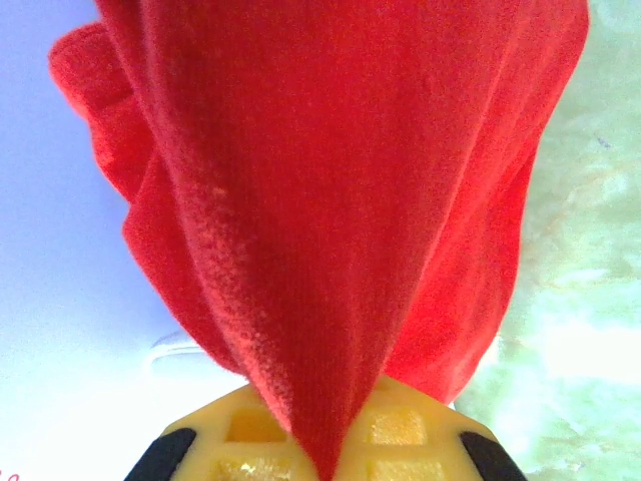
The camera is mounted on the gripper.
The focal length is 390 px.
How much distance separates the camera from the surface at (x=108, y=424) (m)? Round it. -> The z-distance from the camera to the surface at (x=108, y=424) is 0.35 m.
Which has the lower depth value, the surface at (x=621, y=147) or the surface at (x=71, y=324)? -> Looking at the surface at (x=621, y=147) and the surface at (x=71, y=324), the camera sits closer to the surface at (x=621, y=147).
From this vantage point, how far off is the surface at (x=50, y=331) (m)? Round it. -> Looking through the camera, the surface at (x=50, y=331) is about 0.31 m away.
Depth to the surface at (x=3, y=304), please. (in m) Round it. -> The range from the camera to the surface at (x=3, y=304) is 0.28 m.
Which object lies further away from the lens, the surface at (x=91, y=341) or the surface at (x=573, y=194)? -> Comparing the surface at (x=91, y=341) with the surface at (x=573, y=194), the object at greater depth is the surface at (x=91, y=341).
